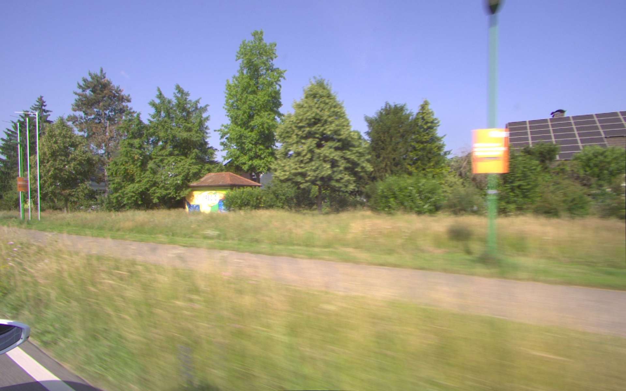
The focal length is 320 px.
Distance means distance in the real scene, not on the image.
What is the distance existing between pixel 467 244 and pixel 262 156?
26276 mm

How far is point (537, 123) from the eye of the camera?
30435 millimetres

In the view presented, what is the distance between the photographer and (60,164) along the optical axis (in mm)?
28042

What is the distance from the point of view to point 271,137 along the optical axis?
107ft

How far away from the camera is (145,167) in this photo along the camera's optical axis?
31.0 metres

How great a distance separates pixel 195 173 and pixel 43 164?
1313cm

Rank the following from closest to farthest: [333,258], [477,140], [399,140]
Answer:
1. [477,140]
2. [333,258]
3. [399,140]

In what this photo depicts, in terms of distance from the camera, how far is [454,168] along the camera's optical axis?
27002mm

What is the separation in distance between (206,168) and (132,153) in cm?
618

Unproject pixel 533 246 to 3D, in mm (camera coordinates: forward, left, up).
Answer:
(7355, -5048, -1004)

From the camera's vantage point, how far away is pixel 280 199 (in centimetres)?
2815

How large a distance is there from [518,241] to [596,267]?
161 cm

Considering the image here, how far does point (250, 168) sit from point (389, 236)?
29.8m

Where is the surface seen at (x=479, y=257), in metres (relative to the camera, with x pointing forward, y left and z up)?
(6.50, -3.38, -1.10)

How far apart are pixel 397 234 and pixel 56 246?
25.3ft

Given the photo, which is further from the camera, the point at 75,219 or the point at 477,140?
the point at 75,219

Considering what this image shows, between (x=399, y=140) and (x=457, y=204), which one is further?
(x=399, y=140)

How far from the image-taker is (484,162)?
6366 millimetres

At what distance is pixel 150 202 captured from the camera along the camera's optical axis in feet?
111

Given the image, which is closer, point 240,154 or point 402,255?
point 402,255

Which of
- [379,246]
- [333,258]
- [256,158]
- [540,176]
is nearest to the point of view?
[333,258]

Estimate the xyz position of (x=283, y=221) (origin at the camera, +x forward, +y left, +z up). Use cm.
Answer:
(1264, 120, -76)

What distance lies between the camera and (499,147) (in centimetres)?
632
